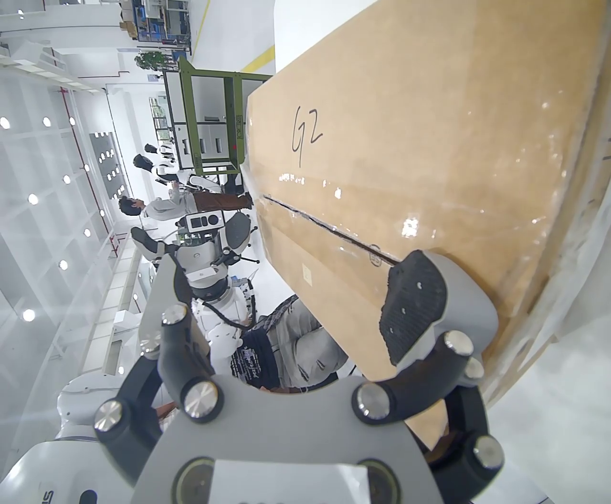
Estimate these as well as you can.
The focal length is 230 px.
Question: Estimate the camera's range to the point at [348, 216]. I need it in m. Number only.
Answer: 0.159

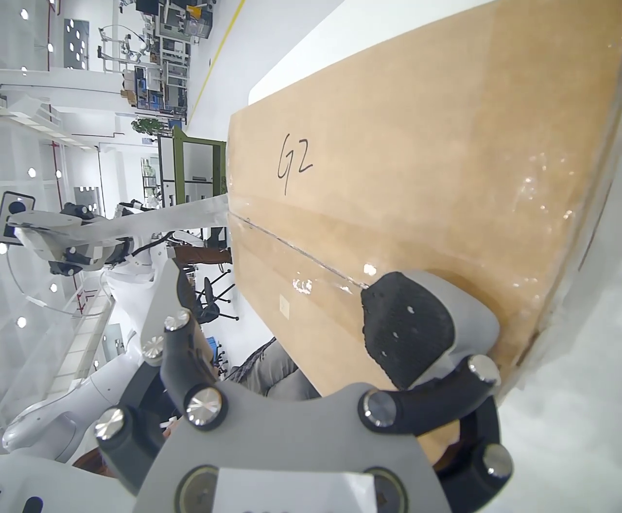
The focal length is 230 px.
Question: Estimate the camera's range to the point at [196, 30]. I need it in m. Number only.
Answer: 3.697

